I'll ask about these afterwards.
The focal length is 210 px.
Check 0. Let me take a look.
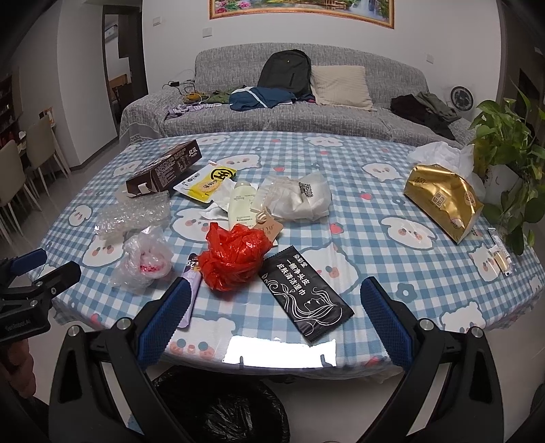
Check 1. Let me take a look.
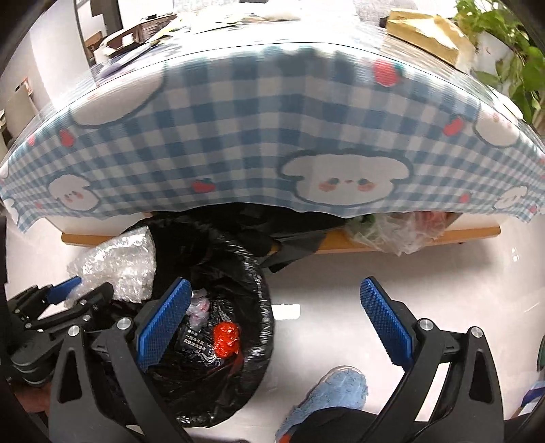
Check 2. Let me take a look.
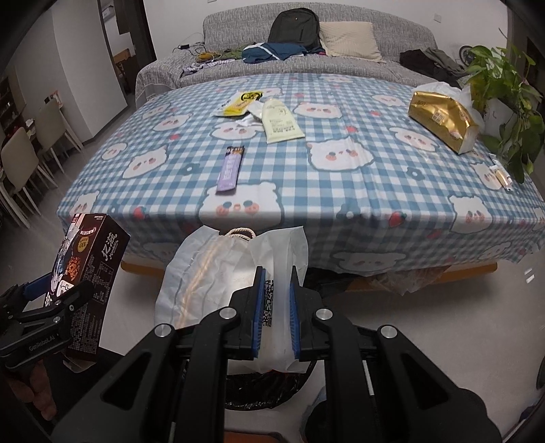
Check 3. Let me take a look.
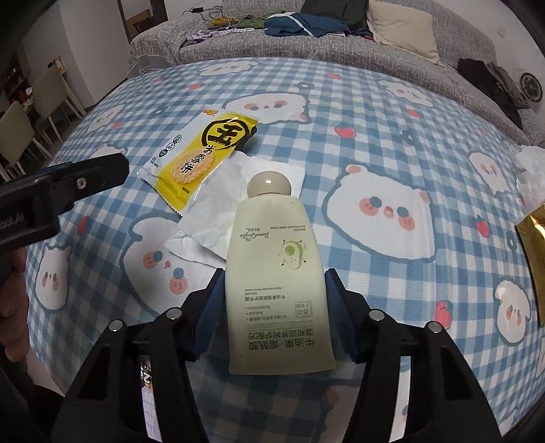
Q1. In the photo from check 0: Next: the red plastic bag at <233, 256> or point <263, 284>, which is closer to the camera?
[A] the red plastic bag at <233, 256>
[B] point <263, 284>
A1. A

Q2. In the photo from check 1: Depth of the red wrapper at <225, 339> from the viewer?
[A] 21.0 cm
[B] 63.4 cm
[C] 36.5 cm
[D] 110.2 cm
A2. C

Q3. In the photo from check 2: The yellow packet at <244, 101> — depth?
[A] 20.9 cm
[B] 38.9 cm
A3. B

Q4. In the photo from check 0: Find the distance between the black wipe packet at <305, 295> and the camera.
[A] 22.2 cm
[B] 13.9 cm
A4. A

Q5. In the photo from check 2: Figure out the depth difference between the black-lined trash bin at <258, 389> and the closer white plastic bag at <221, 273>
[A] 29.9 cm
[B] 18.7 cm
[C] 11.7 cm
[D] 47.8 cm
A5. B

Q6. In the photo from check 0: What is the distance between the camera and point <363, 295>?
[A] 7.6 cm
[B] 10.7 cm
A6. B

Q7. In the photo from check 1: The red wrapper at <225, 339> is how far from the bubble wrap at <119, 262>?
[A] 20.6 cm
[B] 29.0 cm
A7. B

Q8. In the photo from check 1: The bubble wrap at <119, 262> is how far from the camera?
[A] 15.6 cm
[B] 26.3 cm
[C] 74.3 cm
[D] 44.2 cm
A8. A

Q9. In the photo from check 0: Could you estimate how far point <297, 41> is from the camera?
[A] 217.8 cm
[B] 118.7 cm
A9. B

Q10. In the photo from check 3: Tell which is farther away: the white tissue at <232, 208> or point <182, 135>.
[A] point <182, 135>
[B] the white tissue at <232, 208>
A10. A

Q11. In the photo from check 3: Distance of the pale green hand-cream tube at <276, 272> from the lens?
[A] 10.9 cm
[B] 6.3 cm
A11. A

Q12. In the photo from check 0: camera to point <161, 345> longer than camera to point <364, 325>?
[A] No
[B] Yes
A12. A

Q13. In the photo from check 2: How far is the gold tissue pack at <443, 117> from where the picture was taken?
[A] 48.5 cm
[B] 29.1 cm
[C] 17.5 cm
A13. B

